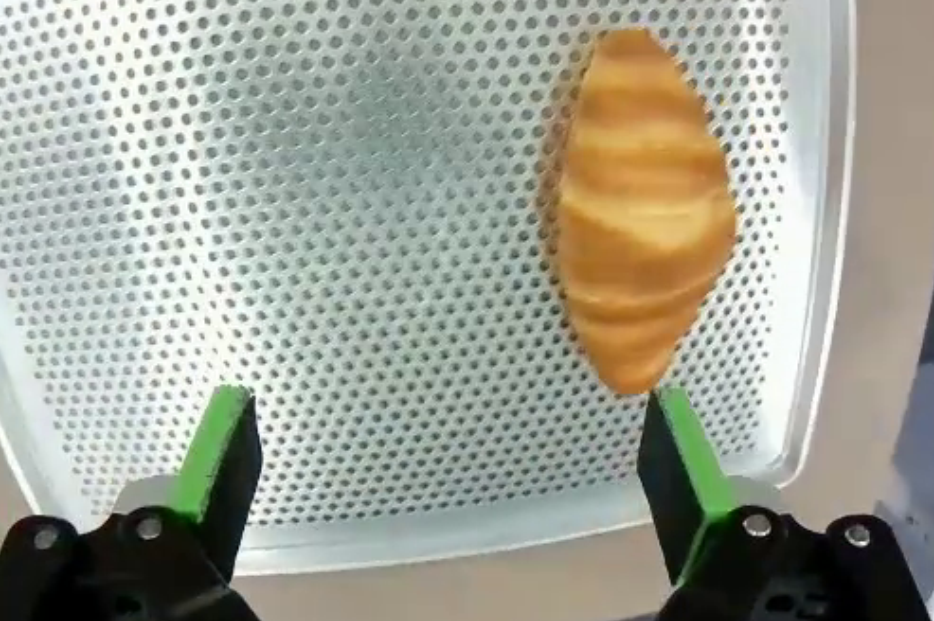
Would the croissant make it through a 30 mm-wide passage? Write 1 for yes and 0 for no. 0
